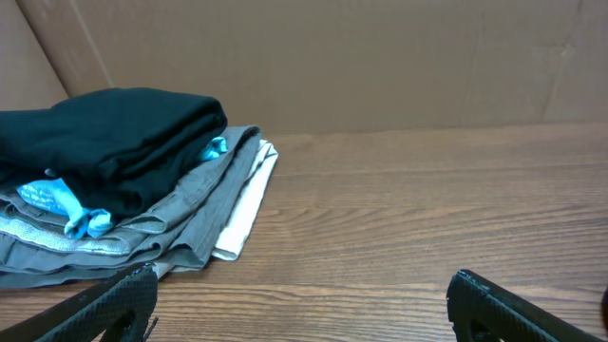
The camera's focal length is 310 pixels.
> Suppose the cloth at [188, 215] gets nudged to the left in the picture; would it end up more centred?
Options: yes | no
no
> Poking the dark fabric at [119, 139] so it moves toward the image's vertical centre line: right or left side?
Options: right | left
left
